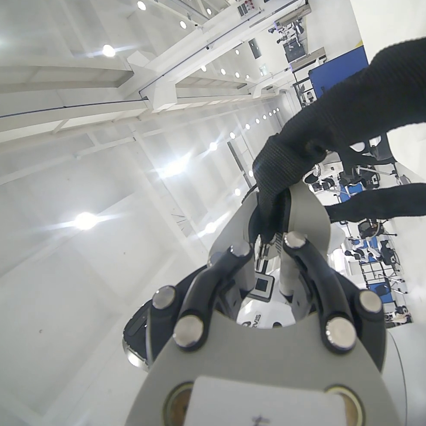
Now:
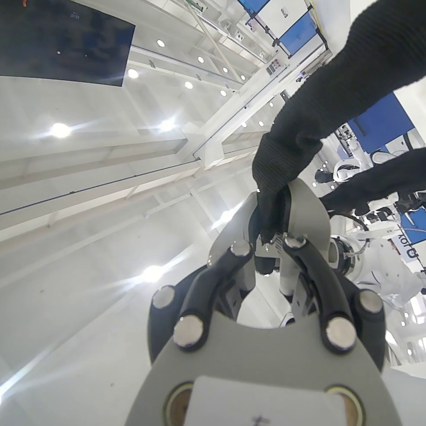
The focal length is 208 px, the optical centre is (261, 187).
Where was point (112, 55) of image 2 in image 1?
out of view
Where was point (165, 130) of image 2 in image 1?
[107, 56]
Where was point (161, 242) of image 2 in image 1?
[96, 189]
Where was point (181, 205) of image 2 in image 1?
[122, 150]
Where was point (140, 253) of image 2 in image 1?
[70, 198]
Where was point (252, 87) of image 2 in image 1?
[218, 25]
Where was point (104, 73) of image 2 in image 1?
out of view
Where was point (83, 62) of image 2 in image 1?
out of view
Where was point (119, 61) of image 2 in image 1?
out of view
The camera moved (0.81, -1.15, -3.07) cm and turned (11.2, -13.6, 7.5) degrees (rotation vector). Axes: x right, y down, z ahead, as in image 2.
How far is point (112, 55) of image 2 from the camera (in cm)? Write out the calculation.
Match in image 1: out of view, so can't triangulate
Depth by eye ≈ 311.6 cm
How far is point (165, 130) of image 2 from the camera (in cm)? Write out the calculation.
Match in image 1: (107, 56)
Lens distortion: too large to triangulate
Depth by eye ≈ 565.0 cm
